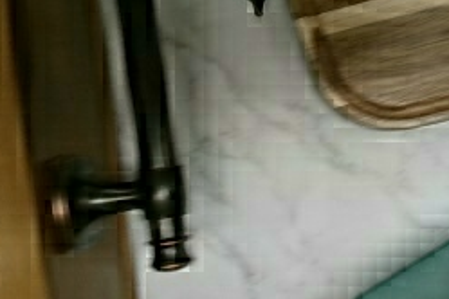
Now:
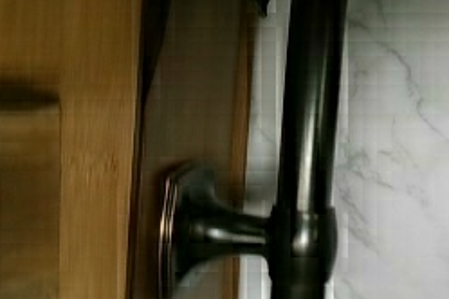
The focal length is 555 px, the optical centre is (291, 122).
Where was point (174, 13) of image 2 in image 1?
[39, 49]
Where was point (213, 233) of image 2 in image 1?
[97, 201]
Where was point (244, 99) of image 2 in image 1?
[109, 115]
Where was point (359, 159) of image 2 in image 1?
[206, 142]
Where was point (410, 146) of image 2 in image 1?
[239, 126]
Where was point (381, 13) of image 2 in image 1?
[199, 37]
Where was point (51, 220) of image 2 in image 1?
out of view
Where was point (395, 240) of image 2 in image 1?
[243, 196]
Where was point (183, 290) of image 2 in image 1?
[81, 246]
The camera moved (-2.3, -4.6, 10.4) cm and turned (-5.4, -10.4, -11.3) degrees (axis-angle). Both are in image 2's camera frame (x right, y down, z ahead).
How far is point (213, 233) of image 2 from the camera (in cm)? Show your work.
Match in image 1: (97, 201)
Lens distortion: small
With the camera's turn undone = (97, 201) rotated by (5.4, 10.4, 11.3) degrees = (199, 118)
Parallax in y = 118 - 233 = -115 px
Pixels from centre = 118 - 122 = -4 px
Depth = (focal length * move down - pixels from centre * move ahead) / parallax = (555 * (-4.6) - (-4) * 10.4) / (-115) = (-2553 - (-41.6)) / (-115) = -2511.4 / (-115) = 21.8 cm
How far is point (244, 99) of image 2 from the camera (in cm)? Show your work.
Match in image 1: (109, 115)
Lens distortion: small
With the camera's turn undone = (109, 115) rotated by (5.4, 10.4, 11.3) degrees = (224, 39)
Parallax in y = 39 - 99 = -60 px
Pixels from centre = 39 - 122 = -83 px
Depth = (focal length * move down - pixels from centre * move ahead) / parallax = (555 * (-4.6) - (-83) * 10.4) / (-60) = (-2553 - (-863.2)) / (-60) = -1689.8 / (-60) = 28.2 cm
